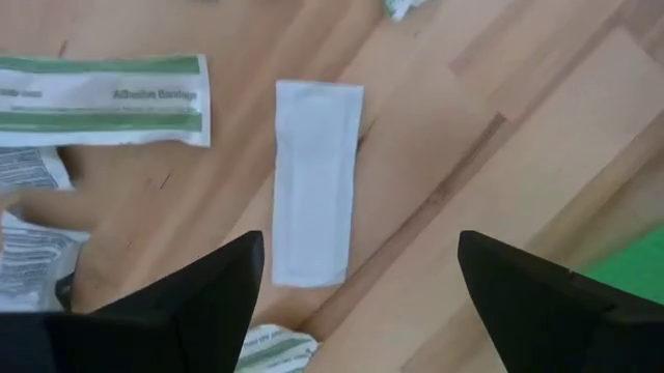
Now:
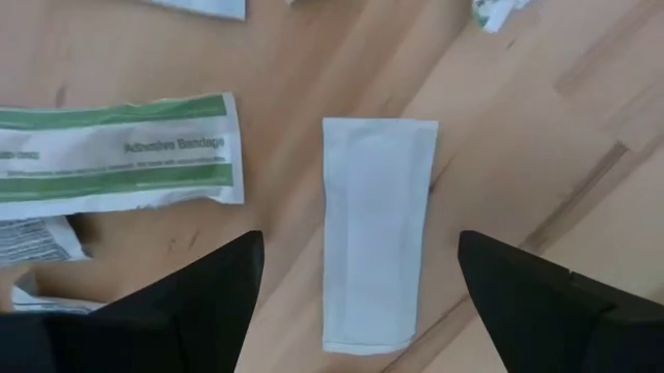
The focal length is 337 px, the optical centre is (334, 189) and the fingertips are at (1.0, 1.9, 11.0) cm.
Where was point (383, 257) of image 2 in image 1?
[322, 199]
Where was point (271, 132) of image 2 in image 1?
[234, 89]
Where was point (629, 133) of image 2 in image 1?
[505, 106]
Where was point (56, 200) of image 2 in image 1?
[51, 133]
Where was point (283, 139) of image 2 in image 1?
[244, 95]
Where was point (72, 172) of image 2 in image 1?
[67, 111]
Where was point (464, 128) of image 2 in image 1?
[383, 96]
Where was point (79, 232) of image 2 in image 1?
[67, 164]
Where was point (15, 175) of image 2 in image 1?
[17, 110]
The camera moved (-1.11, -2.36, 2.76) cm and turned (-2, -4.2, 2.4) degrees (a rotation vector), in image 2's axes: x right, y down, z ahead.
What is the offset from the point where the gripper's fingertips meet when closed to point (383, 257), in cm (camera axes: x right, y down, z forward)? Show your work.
Same point in image 1: (322, 199)
Lens distortion: small
Without the rotation = (322, 199) rotated by (2, 4.2, -2.4) degrees = (347, 187)
Parallax in y = 187 − 257 = -70 px
Pixels from centre = 187 − 189 = -2 px
Depth = (focal length × move down − pixels from centre × move ahead) / parallax = (337 × (-2.36) − (-2) × 2.76) / (-70) = (-795.32 − (-5.52)) / (-70) = -789.8 / (-70) = 11.3 cm
Right of the camera = (x − centre x) × depth / focal length = (383 − 334) × 11.3 / 337 = 1.6 cm
Down from the camera = (y − centre y) × depth / focal length = (257 − 189) × 11.3 / 337 = 2.3 cm
From the fingertips = (right, down, depth) − fingertips = (1.6, 2.3, 11.3) − (1.0, 1.9, 11.0) = (0.6, 0.4, 0.3) cm
Between the fingers? yes
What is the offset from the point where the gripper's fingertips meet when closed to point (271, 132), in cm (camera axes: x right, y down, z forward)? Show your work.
Same point in image 1: (234, 89)
Lens distortion: small
Without the rotation = (234, 89) rotated by (2, 4.2, -2.4) degrees = (255, 82)
Parallax in y = 82 − 132 = -50 px
Pixels from centre = 82 − 189 = -107 px
Depth = (focal length × move down − pixels from centre × move ahead) / parallax = (337 × (-2.36) − (-107) × 2.76) / (-50) = (-795.32 − (-295.32)) / (-50) = -500 / (-50) = 10.0 cm
Right of the camera = (x − centre x) × depth / focal length = (271 − 334) × 10.0 / 337 = -1.9 cm
Down from the camera = (y − centre y) × depth / focal length = (132 − 189) × 10.0 / 337 = -1.7 cm
From the fingertips = (right, down, depth) − fingertips = (-1.9, -1.7, 10.0) − (1.0, 1.9, 11.0) = (-2.9, -3.6, -1.0) cm
Between the fingers? no
